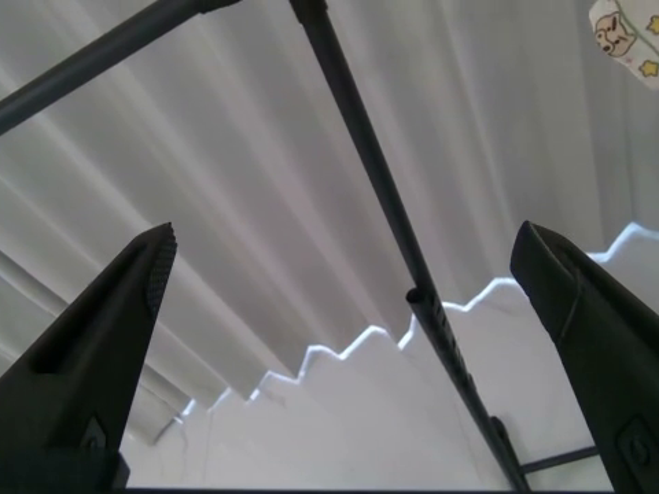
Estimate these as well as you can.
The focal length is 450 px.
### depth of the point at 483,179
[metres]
about 1.109 metres

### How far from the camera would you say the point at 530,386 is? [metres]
about 1.122 metres

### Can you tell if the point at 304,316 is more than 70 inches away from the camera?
no

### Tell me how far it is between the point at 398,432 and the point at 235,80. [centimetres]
about 94.7 centimetres

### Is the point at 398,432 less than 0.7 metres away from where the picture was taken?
no

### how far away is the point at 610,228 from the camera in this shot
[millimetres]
about 1233 millimetres

